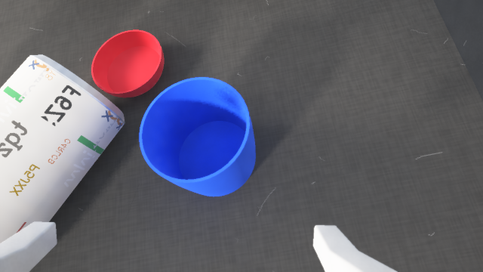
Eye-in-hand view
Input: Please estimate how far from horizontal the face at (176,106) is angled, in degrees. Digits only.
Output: 86
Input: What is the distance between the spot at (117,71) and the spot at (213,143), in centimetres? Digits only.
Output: 10
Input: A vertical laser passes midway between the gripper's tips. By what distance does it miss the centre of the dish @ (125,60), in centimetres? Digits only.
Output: 14
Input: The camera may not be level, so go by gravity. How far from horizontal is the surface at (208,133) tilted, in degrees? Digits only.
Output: 0
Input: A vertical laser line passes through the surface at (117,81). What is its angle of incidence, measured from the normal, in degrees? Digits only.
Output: 0
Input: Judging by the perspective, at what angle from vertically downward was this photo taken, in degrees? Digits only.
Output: 25
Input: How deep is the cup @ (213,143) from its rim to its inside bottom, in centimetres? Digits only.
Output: 4
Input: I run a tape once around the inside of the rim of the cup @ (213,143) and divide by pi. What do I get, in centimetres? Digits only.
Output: 6
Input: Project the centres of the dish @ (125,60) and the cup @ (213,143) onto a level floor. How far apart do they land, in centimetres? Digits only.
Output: 9
